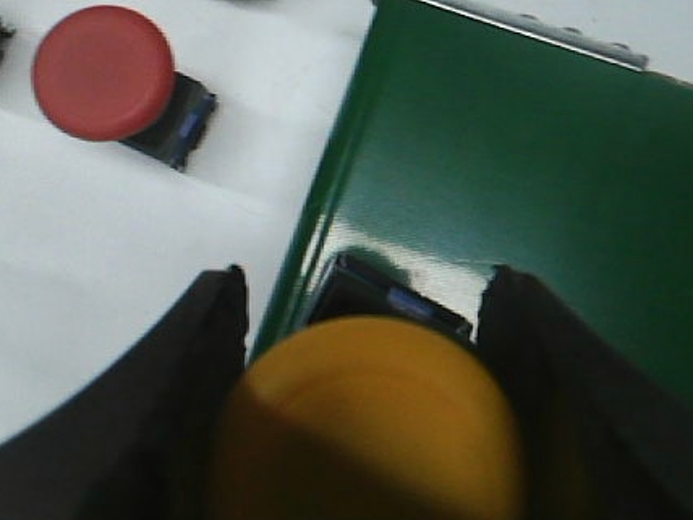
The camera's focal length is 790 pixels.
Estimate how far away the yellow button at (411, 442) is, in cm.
9.9
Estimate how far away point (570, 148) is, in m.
0.224
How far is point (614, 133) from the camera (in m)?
0.225
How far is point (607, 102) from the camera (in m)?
0.226
